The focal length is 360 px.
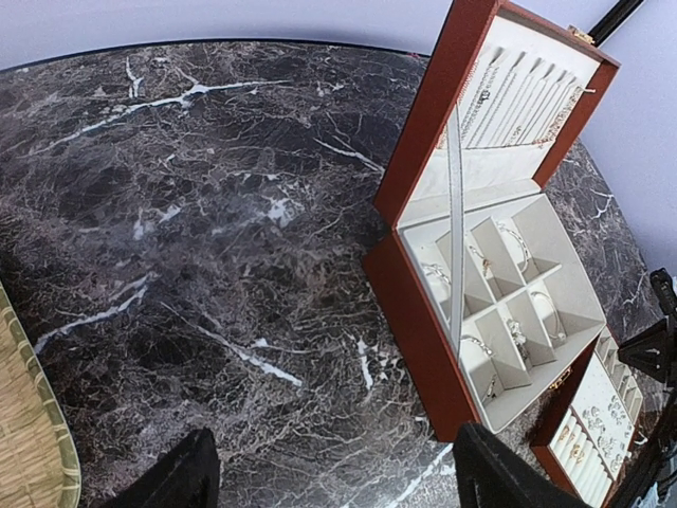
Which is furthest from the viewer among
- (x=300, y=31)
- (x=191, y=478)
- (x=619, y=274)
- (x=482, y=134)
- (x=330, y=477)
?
(x=619, y=274)

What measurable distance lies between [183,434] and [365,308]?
0.170m

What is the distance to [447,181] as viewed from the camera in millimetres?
274

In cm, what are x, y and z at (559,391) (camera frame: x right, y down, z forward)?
(25.7, 15.2, 33.2)

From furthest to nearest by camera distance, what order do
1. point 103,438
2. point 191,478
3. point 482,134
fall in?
point 482,134 > point 103,438 > point 191,478

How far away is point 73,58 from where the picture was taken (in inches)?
11.43

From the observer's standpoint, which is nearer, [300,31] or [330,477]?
[330,477]

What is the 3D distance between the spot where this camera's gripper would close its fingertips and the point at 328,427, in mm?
168

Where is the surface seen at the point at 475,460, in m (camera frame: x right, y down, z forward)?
(0.038, 0.054, 0.080)

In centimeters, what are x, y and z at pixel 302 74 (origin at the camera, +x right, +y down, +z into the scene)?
(-3.2, -21.0, 38.7)

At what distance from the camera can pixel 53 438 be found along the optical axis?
153 millimetres

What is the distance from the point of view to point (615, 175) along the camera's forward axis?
0.628 m

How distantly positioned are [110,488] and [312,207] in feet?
0.895

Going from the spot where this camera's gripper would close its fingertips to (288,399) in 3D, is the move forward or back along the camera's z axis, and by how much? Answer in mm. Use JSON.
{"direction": "forward", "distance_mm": 151}

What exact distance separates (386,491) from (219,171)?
294mm

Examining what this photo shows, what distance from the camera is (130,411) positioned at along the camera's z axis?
202 mm

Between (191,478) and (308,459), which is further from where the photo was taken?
(308,459)

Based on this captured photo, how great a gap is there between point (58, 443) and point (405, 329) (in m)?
0.256

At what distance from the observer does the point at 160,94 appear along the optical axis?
309 mm

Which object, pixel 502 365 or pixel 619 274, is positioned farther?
pixel 619 274

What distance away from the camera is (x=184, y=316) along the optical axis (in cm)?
24.2

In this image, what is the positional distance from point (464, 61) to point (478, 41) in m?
0.014

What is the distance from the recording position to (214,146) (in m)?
0.307

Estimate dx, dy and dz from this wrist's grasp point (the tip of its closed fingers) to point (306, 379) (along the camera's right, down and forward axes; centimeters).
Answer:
(-1.9, 3.6, 16.2)

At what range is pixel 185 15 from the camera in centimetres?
34.5

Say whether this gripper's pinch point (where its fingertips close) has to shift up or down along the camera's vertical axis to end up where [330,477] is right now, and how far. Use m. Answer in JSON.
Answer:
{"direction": "down", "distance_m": 0.106}

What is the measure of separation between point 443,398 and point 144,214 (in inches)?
10.66
